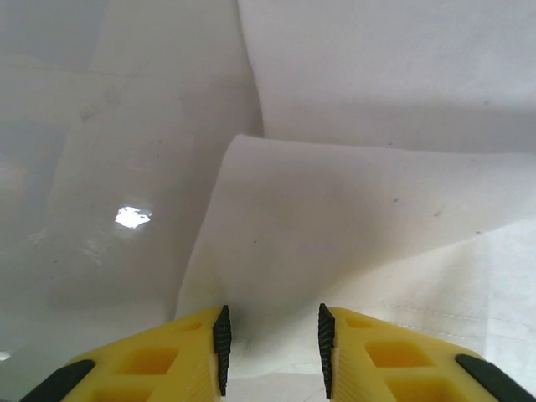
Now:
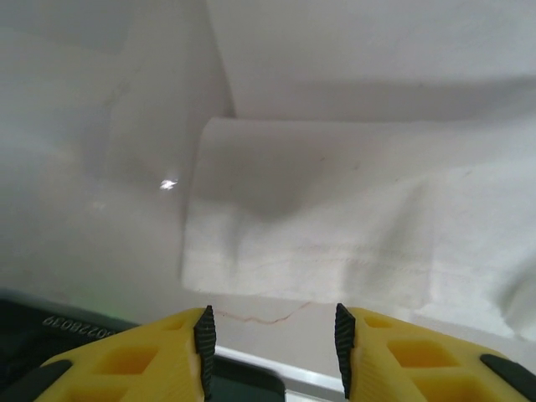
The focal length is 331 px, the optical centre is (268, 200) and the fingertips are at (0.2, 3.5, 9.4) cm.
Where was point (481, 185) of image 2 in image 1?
out of view
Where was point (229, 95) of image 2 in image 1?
[258, 110]
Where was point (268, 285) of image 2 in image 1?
[283, 361]
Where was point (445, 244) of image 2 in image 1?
[500, 302]
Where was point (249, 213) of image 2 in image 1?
[272, 259]
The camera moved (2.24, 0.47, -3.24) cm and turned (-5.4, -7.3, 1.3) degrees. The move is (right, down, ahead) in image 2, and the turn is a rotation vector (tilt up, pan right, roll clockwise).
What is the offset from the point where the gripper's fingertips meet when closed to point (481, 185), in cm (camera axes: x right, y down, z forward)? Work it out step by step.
Match in image 1: out of view, so can't triangulate
Depth ≈ 13.1 cm
Right of the camera ≈ 8.6 cm
Down from the camera ≈ -0.6 cm
Offset = (right, down, depth) - fingertips = (8.6, -0.6, 13.1) - (0.2, 3.5, 9.4) = (8.4, -4.1, 3.7) cm
Would closing now pinch that exact spot? no
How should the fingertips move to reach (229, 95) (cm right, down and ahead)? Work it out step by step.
Match in image 1: (258, 110)
Lens distortion: small
With the camera's turn undone = (258, 110) rotated by (5.4, 7.3, -1.3) degrees = (298, 75)
Parallax in x = 298 - 229 = 69 px
Pixels from centre = 298 - 268 = 30 px
Depth = (focal length * move right - pixels from centre * move ahead) / parallax = (331 * 2.24 - 30 * (-3.24)) / 69 = (741.44 - (-97.2)) / 69 = 838.64 / 69 = 12.2 cm
Right of the camera = (x - centre x) * depth / focal length = (229 - 268) * 12.2 / 331 = -1.4 cm
Down from the camera = (y - centre y) * depth / focal length = (95 - 200) * 12.2 / 331 = -3.9 cm
Offset = (right, down, depth) - fingertips = (-1.4, -3.9, 12.2) - (0.2, 3.5, 9.4) = (-1.6, -7.4, 2.8) cm
Would closing now pinch that exact spot? no
